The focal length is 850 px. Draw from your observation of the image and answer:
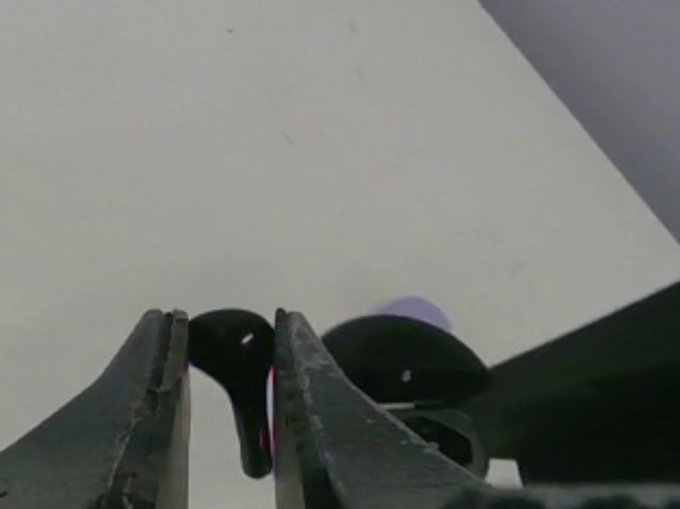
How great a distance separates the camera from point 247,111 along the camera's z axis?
0.594 m

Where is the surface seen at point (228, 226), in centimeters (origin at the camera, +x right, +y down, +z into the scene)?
(-7.1, -1.8, 53.3)

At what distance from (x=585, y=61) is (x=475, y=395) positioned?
2.094 ft

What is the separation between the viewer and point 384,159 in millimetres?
631

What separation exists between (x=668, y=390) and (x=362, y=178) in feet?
1.337

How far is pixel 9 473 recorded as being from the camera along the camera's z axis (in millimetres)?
76

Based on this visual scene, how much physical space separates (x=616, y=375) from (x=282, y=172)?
390 mm

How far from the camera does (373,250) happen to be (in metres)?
0.577

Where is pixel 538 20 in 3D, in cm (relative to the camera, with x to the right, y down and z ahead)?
(18.0, -21.6, 80.4)

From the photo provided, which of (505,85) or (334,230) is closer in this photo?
(334,230)

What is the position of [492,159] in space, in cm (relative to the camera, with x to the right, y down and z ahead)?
(11.8, -7.5, 68.5)

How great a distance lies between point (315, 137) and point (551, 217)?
0.653ft

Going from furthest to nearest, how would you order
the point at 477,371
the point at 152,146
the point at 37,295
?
the point at 152,146 > the point at 37,295 > the point at 477,371

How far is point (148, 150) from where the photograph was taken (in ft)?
1.759

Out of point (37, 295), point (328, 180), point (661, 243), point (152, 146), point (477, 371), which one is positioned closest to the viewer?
point (477, 371)

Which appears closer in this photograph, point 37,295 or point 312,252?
point 37,295

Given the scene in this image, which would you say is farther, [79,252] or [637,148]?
[637,148]

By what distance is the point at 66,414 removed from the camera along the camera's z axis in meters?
0.095

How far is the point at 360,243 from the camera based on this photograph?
0.576 m

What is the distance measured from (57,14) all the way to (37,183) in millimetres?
147

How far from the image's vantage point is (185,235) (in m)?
0.514

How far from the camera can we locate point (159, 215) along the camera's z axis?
1.684 feet

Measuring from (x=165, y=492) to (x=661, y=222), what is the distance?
0.716 meters
